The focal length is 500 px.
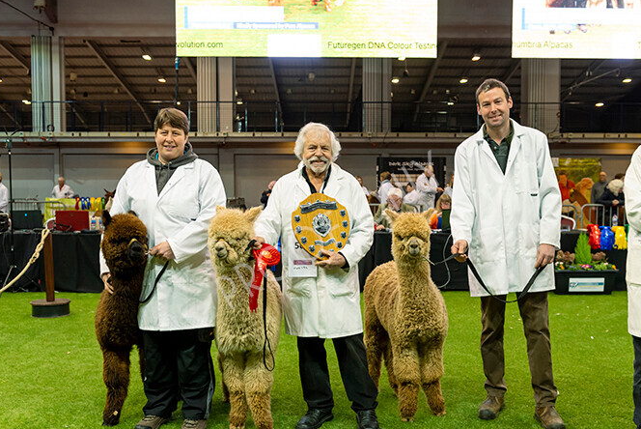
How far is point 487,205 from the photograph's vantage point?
2839mm

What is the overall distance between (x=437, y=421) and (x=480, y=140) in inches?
65.6

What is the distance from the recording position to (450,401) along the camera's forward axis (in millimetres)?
3171

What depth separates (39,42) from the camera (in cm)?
1592

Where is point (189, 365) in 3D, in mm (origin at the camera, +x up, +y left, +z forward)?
(-858, 742, 2808)

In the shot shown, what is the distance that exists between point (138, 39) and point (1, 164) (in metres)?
6.53

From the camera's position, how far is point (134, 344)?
2.90m

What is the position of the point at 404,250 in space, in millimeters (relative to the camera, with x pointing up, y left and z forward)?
(-205, -478, 2789)

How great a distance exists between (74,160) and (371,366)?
54.7ft

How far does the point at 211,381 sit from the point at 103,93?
1016 inches

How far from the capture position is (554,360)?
400 cm

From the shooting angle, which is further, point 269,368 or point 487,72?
point 487,72

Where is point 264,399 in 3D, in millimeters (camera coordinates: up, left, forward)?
(-1023, 312, 2720)

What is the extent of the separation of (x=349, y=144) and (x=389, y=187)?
18.4ft

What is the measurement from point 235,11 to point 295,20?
1051 mm

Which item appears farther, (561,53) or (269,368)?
(561,53)

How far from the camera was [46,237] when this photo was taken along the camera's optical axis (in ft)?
19.7

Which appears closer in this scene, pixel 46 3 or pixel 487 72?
pixel 46 3

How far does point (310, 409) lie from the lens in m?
2.86

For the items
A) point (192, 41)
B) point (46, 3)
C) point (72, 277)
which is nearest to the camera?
point (72, 277)

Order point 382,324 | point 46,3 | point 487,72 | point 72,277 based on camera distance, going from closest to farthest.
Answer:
point 382,324, point 72,277, point 46,3, point 487,72

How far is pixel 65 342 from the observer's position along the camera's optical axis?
4708 millimetres

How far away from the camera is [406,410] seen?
2847mm
